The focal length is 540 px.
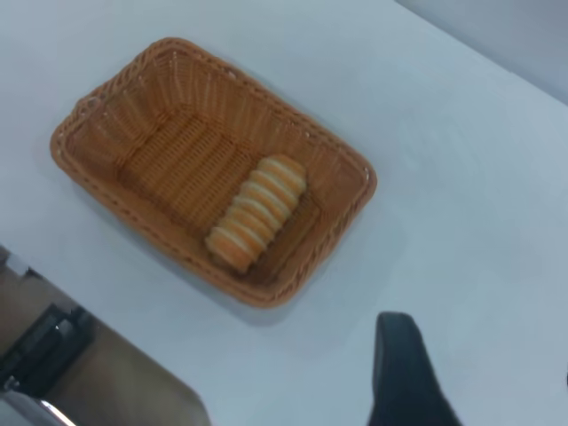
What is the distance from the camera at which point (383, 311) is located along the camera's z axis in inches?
23.42

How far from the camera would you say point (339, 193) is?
1.935 ft

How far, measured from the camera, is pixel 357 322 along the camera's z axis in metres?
0.588

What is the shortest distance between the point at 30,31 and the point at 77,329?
3.107 ft

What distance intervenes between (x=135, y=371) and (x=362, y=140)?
1094mm

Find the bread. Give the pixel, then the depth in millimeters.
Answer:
(256, 213), 565 millimeters

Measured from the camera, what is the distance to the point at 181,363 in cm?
56.0

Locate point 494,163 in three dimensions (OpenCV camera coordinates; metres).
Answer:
(0.266, -0.066, 0.671)

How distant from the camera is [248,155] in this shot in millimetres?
645

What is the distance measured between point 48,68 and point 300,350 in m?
0.458

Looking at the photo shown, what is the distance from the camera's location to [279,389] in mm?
558

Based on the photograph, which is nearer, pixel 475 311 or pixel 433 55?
pixel 475 311

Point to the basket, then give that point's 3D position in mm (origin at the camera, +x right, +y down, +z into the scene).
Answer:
[90,164], at (-201, -56, 578)

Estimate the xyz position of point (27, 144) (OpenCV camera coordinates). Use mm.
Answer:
(-293, -86, 636)

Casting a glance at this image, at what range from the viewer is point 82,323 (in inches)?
57.47

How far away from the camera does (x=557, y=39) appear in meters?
0.687

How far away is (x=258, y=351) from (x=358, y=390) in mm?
111

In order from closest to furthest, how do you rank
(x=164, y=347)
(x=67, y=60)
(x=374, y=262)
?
1. (x=164, y=347)
2. (x=374, y=262)
3. (x=67, y=60)

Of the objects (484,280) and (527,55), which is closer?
(484,280)
